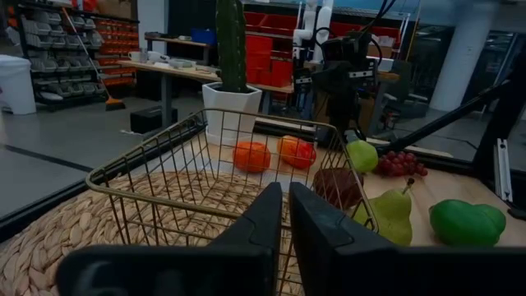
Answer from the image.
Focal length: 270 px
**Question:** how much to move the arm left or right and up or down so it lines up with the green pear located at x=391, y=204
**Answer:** right by 15.2 cm / down by 12.6 cm

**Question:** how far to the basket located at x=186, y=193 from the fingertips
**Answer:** 34.5 cm

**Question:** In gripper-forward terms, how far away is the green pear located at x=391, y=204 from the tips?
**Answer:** 20.1 cm

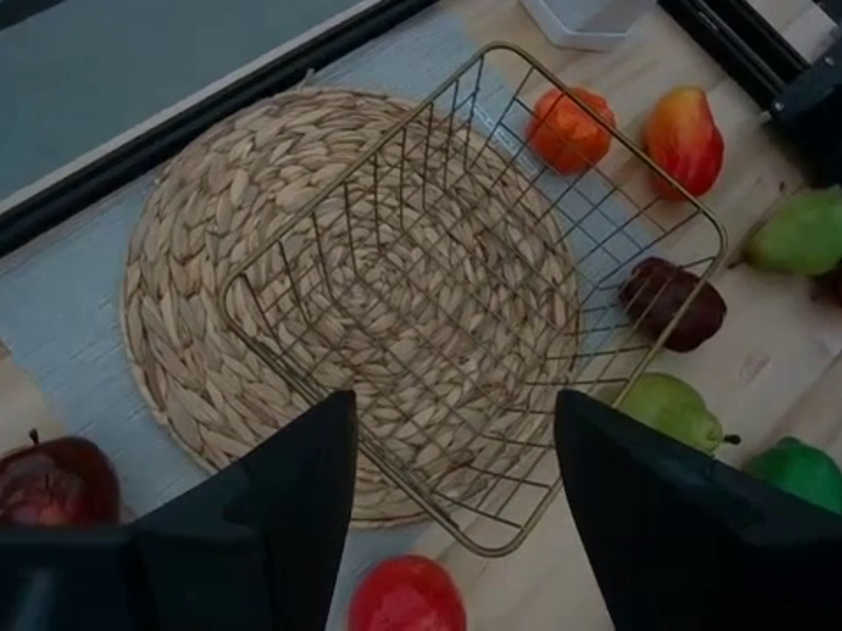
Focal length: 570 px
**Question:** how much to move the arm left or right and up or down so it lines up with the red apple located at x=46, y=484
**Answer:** left by 22.4 cm / down by 14.7 cm

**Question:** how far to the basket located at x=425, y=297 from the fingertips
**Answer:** 36.6 cm

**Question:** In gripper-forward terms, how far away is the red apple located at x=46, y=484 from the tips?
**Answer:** 17.9 cm

